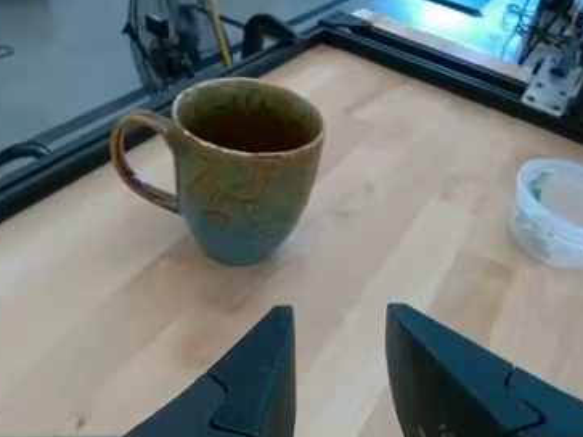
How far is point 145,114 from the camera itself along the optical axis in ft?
1.161

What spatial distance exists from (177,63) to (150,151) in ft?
4.667

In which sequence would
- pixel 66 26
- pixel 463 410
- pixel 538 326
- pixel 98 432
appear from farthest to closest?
pixel 66 26 → pixel 538 326 → pixel 98 432 → pixel 463 410

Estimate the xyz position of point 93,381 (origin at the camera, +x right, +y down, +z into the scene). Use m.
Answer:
(-0.120, 0.099, 0.311)

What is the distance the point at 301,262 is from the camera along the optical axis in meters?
0.415

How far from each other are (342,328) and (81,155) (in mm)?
270

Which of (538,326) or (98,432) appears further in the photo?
(538,326)

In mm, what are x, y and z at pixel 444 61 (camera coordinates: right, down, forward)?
(215, -221, 739)

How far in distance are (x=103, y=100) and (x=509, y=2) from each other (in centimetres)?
310.7

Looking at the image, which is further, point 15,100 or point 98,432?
point 15,100

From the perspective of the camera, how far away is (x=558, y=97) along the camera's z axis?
67.0 centimetres

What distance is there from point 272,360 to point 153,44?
75.35 inches

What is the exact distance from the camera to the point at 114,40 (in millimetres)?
2704

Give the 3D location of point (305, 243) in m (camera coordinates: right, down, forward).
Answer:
(0.012, 0.021, 0.434)

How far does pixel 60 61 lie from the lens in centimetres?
243.6

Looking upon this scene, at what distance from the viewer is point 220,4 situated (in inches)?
129.94

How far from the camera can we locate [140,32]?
6.232 ft

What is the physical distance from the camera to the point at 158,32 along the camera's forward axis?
180.3 cm

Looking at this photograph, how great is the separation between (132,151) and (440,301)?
31.5 centimetres

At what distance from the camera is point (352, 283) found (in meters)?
0.406

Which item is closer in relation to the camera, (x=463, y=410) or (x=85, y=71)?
(x=463, y=410)

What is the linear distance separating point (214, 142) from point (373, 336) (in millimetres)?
185

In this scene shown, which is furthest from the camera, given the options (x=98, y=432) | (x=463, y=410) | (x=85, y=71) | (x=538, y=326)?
(x=85, y=71)
